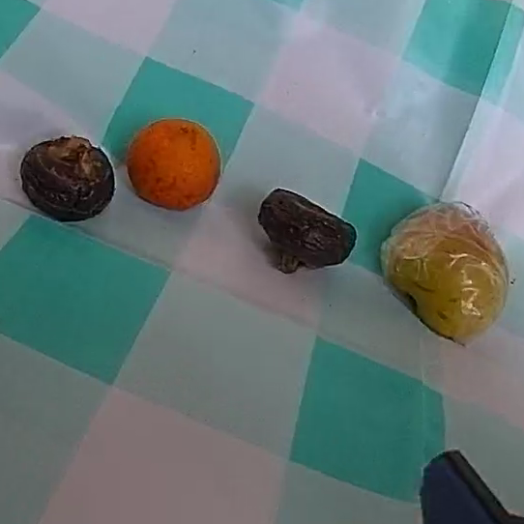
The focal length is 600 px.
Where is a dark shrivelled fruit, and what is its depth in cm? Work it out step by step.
Location: (66, 175)
Opposite edges: (24, 191), (113, 167)
Size in the image = sqrt((113 - 24)^2 + (191 - 167)^2) = 92 px
Physical size: about 3.5 cm
Depth = focal length * physical size / size in the image = 600 * 3.5 / 92 = 22.8 cm
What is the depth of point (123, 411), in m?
0.172
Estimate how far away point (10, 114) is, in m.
0.234
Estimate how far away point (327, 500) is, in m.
0.168
